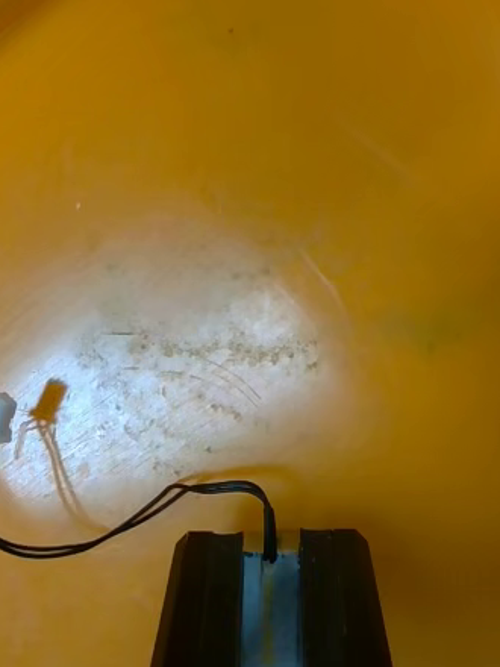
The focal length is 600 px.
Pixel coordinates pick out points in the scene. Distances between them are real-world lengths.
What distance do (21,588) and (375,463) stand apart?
0.07 meters

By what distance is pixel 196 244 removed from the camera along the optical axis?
0.11 meters

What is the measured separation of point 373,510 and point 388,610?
0.057 ft

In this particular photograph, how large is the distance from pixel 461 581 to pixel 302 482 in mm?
32

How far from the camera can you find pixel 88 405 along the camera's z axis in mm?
120

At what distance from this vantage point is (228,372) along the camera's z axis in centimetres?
11.4

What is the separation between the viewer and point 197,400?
0.12 metres

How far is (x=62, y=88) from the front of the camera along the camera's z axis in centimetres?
12.0

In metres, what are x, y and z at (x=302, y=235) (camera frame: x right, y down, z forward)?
(0.010, -0.018, 0.109)

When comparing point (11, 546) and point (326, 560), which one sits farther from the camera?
point (11, 546)

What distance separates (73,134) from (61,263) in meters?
0.03

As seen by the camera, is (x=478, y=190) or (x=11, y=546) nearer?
(x=478, y=190)

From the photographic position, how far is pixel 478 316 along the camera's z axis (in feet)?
0.34

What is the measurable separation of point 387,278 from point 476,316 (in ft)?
0.06

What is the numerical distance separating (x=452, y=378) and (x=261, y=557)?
1.80 inches

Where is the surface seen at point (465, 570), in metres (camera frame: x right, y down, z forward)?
(0.037, 0.041, 0.105)

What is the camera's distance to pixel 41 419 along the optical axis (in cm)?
12.3

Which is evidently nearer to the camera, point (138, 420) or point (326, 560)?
point (326, 560)

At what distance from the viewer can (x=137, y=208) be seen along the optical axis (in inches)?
4.59

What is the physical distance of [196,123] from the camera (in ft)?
0.37

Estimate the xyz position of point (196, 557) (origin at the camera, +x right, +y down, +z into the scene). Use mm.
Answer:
(-8, 35, 99)
